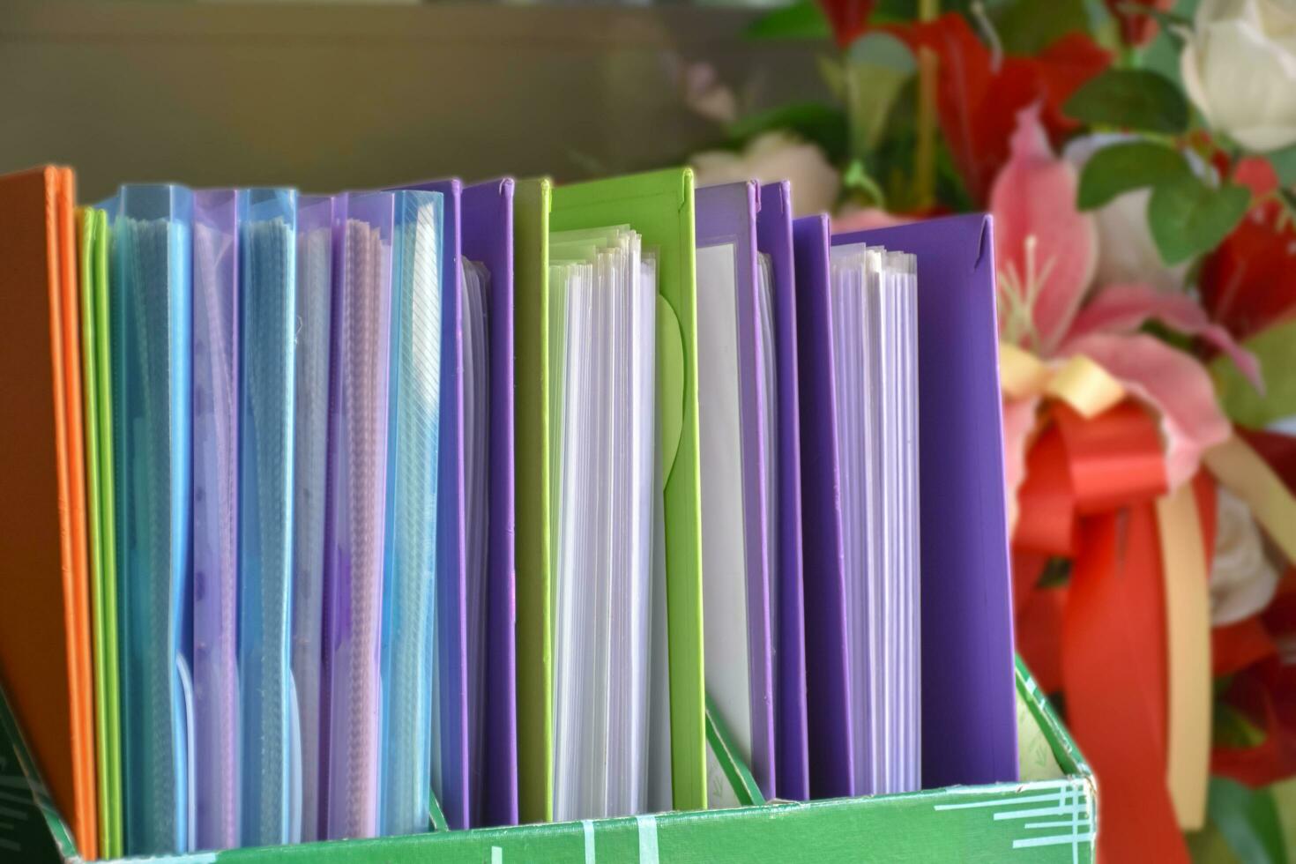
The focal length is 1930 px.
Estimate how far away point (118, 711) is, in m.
0.81
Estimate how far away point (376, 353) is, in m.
0.83
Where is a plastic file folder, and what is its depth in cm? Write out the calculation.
Position in the image: (151, 507)
Opposite edges: (151, 190), (156, 849)
Apparent span = √((156 − 151)² + (849 − 190)²) = 659 px
True span ≈ 27.8 cm
Distance from the camera = focal length × true span / apparent span = 1930 × 27.8 / 659 = 81.4 cm
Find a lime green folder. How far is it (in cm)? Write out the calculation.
Position in the image: (678, 433)
Opposite edges: (642, 174), (703, 806)
Apparent span = √((703 − 642)² + (806 − 174)²) = 635 px
True span ≈ 29.1 cm
Distance from the camera = focal length × true span / apparent span = 1930 × 29.1 / 635 = 88.4 cm
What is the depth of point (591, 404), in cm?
88.3
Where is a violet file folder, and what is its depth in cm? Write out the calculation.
Position in the image: (214, 516)
Opposite edges: (214, 189), (214, 847)
Apparent span = 847 − 189 = 658 px
True span ≈ 27.8 cm
Distance from the camera = focal length × true span / apparent span = 1930 × 27.8 / 658 = 81.5 cm
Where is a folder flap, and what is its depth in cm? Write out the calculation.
Position in the image: (499, 499)
Opposite edges: (494, 182), (504, 820)
Apparent span = √((504 − 494)² + (820 − 182)²) = 638 px
True span ≈ 28.3 cm
Distance from the camera = focal length × true span / apparent span = 1930 × 28.3 / 638 = 85.6 cm
